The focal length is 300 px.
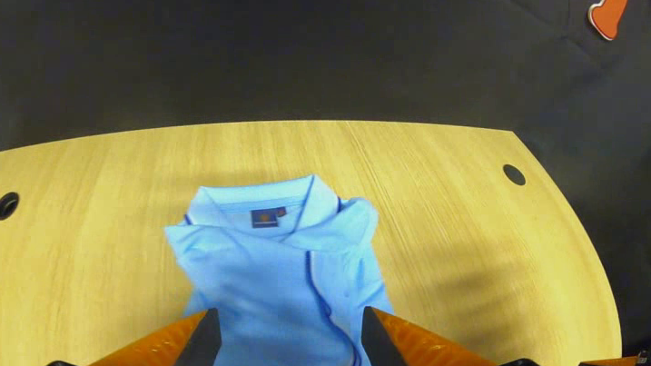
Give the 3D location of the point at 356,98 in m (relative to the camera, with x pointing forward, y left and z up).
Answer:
(0.409, -0.047, 0.140)

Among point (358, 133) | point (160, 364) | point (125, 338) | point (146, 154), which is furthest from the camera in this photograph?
point (358, 133)

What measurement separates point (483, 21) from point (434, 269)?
1.187 ft

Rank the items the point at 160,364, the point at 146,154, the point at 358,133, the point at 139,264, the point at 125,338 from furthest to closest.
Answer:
1. the point at 358,133
2. the point at 146,154
3. the point at 139,264
4. the point at 125,338
5. the point at 160,364

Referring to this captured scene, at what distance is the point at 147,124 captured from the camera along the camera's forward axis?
1.218 feet

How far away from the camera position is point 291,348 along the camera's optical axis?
219 mm

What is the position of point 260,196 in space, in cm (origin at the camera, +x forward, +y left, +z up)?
(31.8, 7.3, -1.7)

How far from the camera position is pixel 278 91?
0.368 meters

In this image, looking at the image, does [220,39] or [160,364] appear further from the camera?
[220,39]

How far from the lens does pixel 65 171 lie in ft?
1.005

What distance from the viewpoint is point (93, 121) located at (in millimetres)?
325

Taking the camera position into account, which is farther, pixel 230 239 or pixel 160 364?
pixel 230 239

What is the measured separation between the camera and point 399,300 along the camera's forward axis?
0.279m

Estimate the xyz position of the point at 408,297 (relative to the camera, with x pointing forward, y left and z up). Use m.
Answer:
(0.282, -0.092, -0.137)

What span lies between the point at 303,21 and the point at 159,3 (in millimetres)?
156

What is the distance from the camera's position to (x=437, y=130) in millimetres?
503

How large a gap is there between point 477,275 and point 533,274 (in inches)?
4.81

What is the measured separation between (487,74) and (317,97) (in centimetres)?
27.5

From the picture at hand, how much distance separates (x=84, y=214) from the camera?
10.68 inches

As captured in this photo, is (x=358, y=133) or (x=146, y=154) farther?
(x=358, y=133)

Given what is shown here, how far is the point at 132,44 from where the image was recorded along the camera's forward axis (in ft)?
0.776

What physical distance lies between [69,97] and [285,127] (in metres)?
0.329

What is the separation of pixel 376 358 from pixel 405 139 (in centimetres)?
40.2
